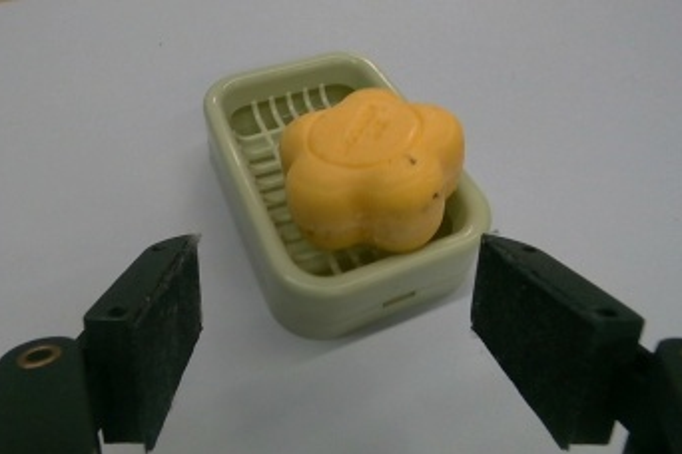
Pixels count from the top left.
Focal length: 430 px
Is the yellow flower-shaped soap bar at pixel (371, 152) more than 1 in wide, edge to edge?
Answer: yes
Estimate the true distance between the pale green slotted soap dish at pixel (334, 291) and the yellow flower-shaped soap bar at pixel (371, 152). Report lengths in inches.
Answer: about 1.8 in
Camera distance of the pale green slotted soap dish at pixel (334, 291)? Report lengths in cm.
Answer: about 13.8 cm
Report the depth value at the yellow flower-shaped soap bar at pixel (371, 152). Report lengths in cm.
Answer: about 13.6 cm
